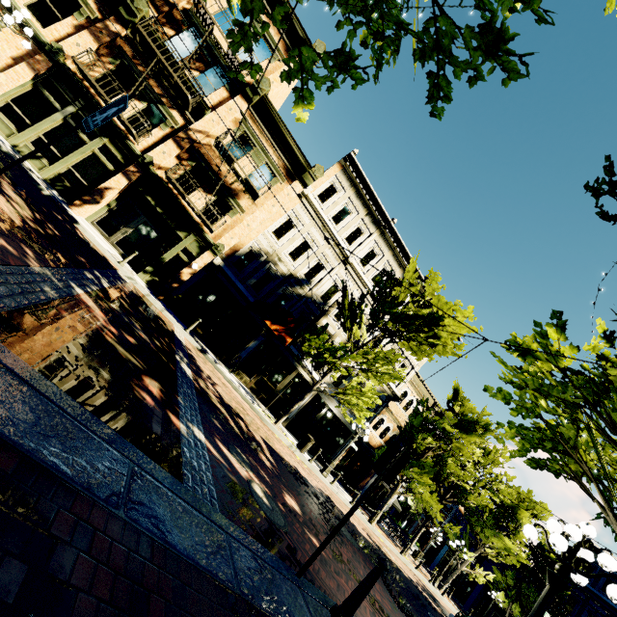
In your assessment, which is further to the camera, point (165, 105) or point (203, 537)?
point (165, 105)

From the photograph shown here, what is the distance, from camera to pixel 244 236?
57.2 feet

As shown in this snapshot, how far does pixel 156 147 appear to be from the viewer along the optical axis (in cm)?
1495

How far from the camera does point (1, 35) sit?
12.3 metres

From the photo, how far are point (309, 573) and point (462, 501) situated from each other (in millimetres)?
20924

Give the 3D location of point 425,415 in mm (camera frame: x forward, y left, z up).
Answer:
(19828, -7528, -6847)

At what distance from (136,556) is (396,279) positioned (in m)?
16.6

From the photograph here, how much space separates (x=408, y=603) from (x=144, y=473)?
1094cm

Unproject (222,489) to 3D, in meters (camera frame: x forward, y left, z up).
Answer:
(4.29, 1.20, -2.51)

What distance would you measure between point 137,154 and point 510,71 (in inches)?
646

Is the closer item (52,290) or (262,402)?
(52,290)

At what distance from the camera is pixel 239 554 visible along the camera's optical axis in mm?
2998

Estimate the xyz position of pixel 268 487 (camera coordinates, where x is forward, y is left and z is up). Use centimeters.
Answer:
(634, 82, -367)

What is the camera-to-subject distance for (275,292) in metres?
18.5

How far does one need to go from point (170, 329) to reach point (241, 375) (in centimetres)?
735

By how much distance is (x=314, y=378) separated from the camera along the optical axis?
65.6 ft

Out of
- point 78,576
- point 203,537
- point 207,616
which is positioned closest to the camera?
point 78,576

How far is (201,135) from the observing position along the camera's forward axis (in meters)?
15.5

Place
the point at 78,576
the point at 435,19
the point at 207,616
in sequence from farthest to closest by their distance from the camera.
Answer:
the point at 207,616
the point at 435,19
the point at 78,576

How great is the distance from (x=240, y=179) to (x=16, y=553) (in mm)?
17091

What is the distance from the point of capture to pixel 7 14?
987cm

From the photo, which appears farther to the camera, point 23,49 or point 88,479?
point 23,49

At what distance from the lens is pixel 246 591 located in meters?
2.63
